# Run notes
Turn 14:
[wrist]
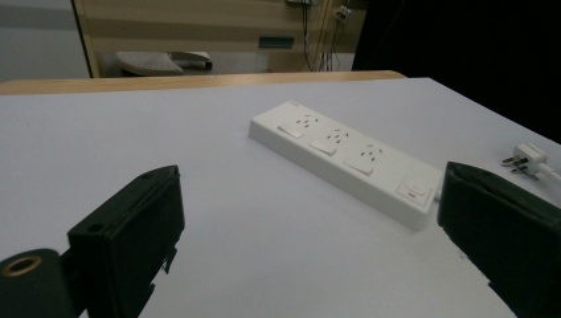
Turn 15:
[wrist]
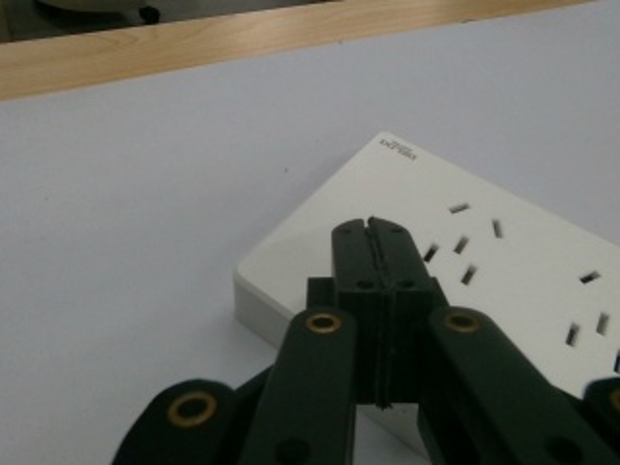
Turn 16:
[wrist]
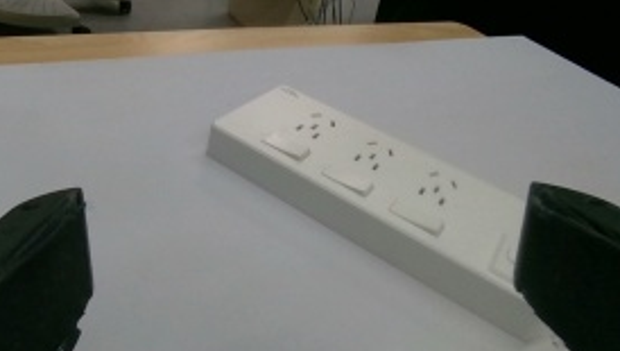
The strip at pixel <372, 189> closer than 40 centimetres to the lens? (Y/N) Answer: Y
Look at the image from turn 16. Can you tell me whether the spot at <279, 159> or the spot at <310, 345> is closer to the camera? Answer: The spot at <310, 345>
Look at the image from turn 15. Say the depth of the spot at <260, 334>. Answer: 13 centimetres
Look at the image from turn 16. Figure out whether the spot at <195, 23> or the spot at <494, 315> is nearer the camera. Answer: The spot at <494, 315>
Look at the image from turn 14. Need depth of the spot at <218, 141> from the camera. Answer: 34 centimetres
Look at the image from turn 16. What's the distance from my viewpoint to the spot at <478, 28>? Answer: 137 centimetres
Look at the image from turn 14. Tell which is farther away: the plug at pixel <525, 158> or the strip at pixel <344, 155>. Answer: The plug
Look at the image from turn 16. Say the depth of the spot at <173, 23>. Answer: 203 centimetres
